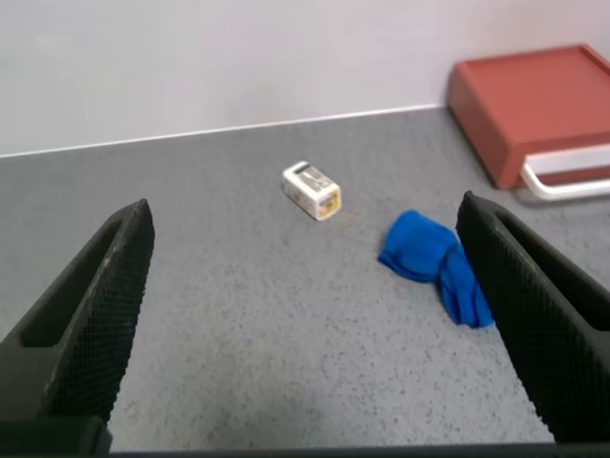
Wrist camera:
Q1. Can you tell me whether the point at (309, 149) or the point at (221, 302) is closer to the camera?
A1. Going with the point at (221, 302).

Q2. How distant is the point at (309, 149) from the point at (494, 281)? Report lengths in mm.
A2. My estimate is 584 millimeters.

Q3. how far away is the point at (337, 365) from the camera in this shot
Report lengths in mm.
A3. 423 millimeters from the camera.

Q4. From the camera's point of view, is the point at (319, 359) or the point at (494, 281) farther away?
A4. That's the point at (319, 359).

Q5. When you look at this picture and think about how far things are from the camera, which would you say is nearer, the point at (315, 126) or the point at (367, 364)?
A5. That's the point at (367, 364).

